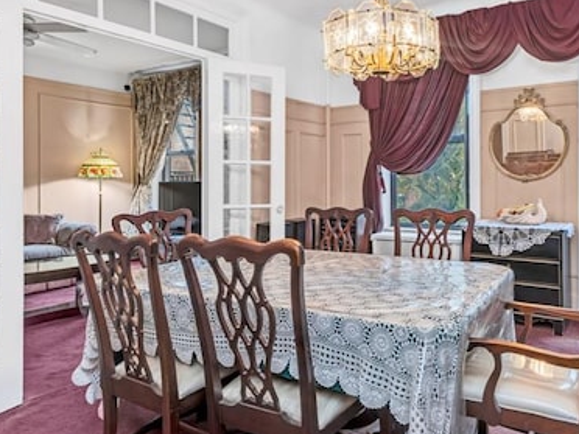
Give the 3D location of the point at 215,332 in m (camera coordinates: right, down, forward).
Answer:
(-0.27, 0.45, 1.95)

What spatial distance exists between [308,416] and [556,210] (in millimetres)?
3187

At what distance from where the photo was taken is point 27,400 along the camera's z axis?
9.61ft

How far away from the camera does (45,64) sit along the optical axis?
20.3 feet

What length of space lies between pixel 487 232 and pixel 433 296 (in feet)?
6.93

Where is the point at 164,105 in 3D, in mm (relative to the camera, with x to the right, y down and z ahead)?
(-1641, -1529, 6710)

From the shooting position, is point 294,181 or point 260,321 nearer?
point 260,321

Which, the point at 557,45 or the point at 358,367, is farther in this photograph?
the point at 557,45

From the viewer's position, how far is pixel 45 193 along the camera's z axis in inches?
246

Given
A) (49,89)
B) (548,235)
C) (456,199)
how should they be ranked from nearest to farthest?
(548,235)
(456,199)
(49,89)

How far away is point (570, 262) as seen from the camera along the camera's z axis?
11.9 feet

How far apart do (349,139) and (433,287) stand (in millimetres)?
3246

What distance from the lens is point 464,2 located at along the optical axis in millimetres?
3983

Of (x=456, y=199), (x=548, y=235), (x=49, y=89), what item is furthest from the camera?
(x=49, y=89)

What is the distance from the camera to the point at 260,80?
13.4ft

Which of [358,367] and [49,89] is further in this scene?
[49,89]

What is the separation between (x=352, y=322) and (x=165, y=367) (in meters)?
0.68

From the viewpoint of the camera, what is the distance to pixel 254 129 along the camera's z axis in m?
4.09

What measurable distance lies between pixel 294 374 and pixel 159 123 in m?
5.65

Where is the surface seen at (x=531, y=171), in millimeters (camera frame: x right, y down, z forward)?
(2095, -387, 3819)

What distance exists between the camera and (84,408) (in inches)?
110

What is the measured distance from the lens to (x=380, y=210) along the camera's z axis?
4.67 m

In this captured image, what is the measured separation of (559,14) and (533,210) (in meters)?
1.58
